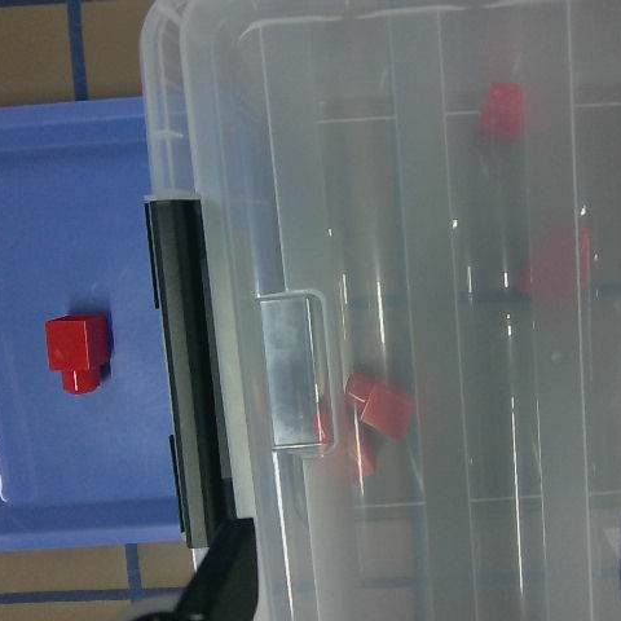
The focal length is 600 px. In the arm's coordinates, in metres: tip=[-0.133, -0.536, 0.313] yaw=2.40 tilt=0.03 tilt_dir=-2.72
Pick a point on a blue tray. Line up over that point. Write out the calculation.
Blue tray: pixel (73, 471)
Where the gripper would land: (403, 351)
Gap right in the picture: about -0.269 m
Gap up in the picture: about -0.092 m
Picture right, in the arm's axes = (cos(yaw), sin(yaw)) = (cos(2.40), sin(2.40)) = (-0.737, 0.675)
Picture up, in the arm's axes = (-sin(yaw), cos(yaw)) = (-0.675, -0.737)
Move = gap right * picture right + gap up * picture up = -0.269 * (-0.737, 0.675) + (-0.092) * (-0.675, -0.737) = (0.260, -0.114) m
Target = tip + move = (-0.133, -0.536) + (0.260, -0.114) = (0.127, -0.650) m
Length of the move = sqrt(0.260^2 + (-0.114)^2) = 0.284 m
Already lined up (within 0.02 m)? 0.284 >= 0.02, so no
